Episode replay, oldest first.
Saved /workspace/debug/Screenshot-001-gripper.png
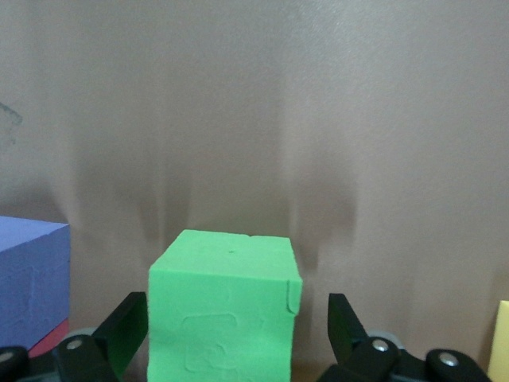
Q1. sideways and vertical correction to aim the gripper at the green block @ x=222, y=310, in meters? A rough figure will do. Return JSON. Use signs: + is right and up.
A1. {"right_m": 0.00, "up_m": 0.02}

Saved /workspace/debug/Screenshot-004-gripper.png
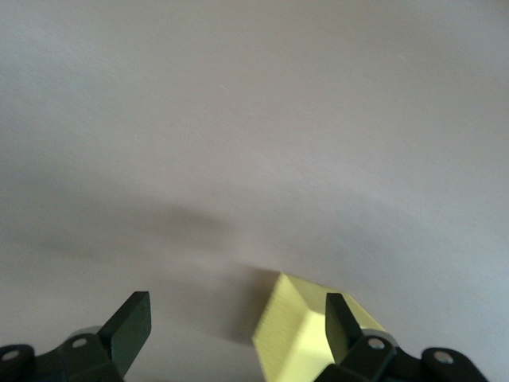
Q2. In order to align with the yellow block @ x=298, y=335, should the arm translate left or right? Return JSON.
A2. {"value": "right"}

